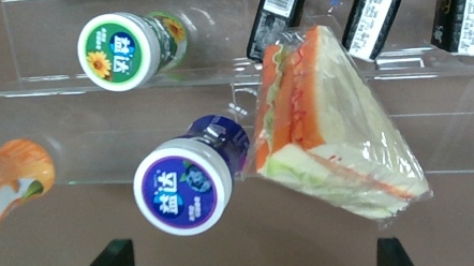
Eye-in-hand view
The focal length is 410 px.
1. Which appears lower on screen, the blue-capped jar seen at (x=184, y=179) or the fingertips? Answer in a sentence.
In the image, the fingertips appear lower than the blue-capped jar seen at (x=184, y=179).
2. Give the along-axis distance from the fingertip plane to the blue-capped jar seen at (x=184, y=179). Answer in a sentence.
The approach depth from the fingertips to the blue-capped jar seen at (x=184, y=179) is about 78 millimeters.
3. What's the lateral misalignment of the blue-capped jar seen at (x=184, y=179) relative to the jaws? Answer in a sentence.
Centering the tool tip on the blue-capped jar seen at (x=184, y=179) calls for a sideways translation of 47 millimeters to the left.
